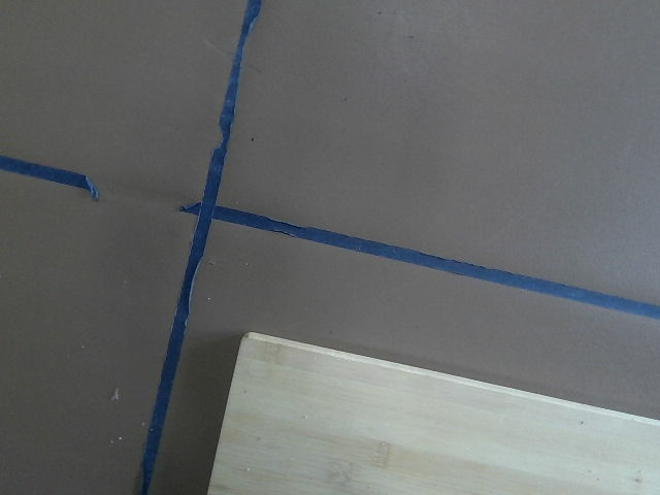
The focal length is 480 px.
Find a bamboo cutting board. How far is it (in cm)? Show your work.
Position in the image: (326, 422)
Opposite edges: (226, 414), (625, 414)
Span in the image = 625 - 226 = 399 px
Actual span: about 29.4 cm
Distance = focal length * actual span / span in the image = 480 * 29.4 / 399 = 35.4 cm
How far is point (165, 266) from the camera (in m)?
0.350
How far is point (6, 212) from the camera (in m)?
0.346
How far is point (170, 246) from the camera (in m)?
0.350
